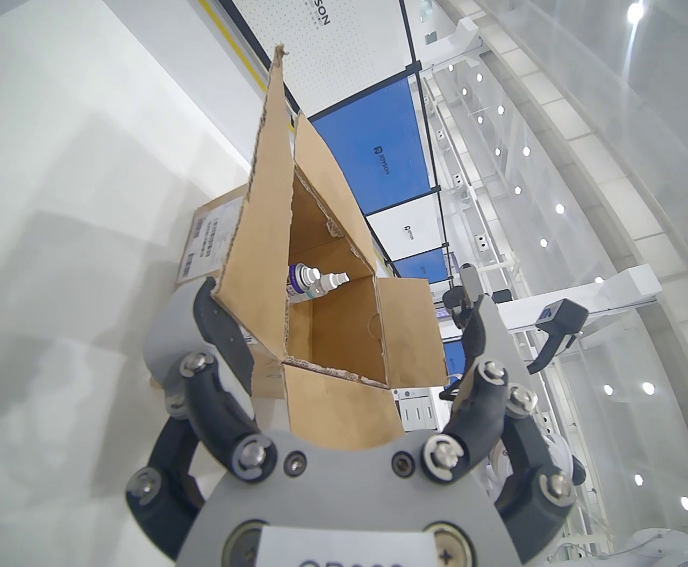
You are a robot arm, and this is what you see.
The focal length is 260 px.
Operator: Given pixel x=117, y=455 and pixel x=303, y=267, return the one farther from the camera.
Robot: pixel x=303, y=267
Operator: How far apart are pixel x=117, y=455 and pixel x=272, y=15 in real space, point to point in metres? Number only.
Robot: 2.41
Operator: Between pixel x=355, y=82 and pixel x=574, y=134, which is at greater depth?
Robot: pixel x=574, y=134
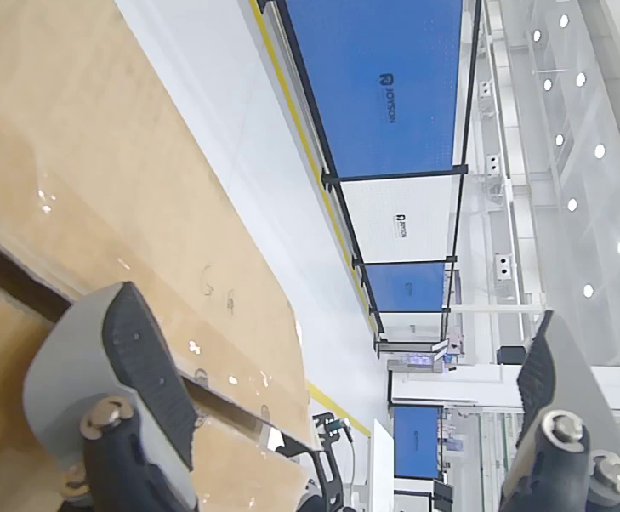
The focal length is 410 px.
Operator: Given pixel x=288, y=256 and pixel x=400, y=2, return the one farther from the camera.
Robot: pixel x=288, y=256
Operator: How far apart are pixel x=554, y=156 and pixel x=400, y=2 in real space, point to point in metres? Number only.
Robot: 6.40
Operator: Between pixel x=342, y=332 and pixel x=554, y=156, which is at greater depth?
Robot: pixel x=554, y=156
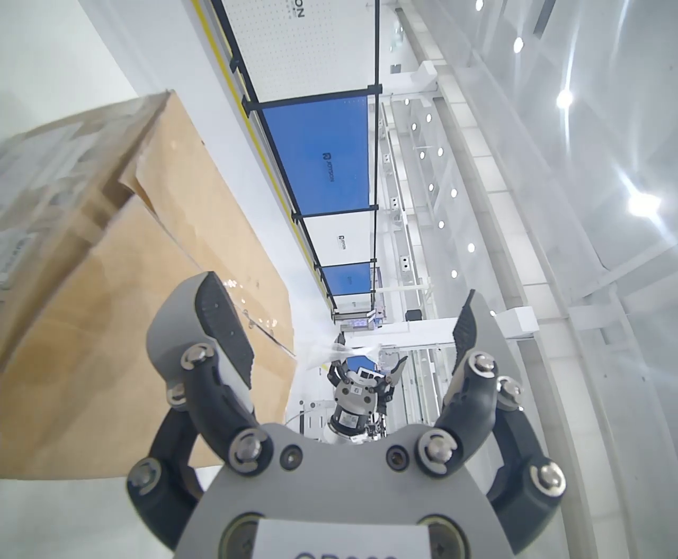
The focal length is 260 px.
Operator: Given pixel x=295, y=266 and pixel x=86, y=132, return the one farther from the camera.
Robot: pixel x=295, y=266
Operator: How far apart are pixel x=295, y=266 and pixel x=335, y=167 in real space, point to point in metres? Number only.
Robot: 1.33
Operator: Between pixel x=430, y=66 and pixel x=298, y=257, which is at greater depth?
Robot: pixel x=430, y=66
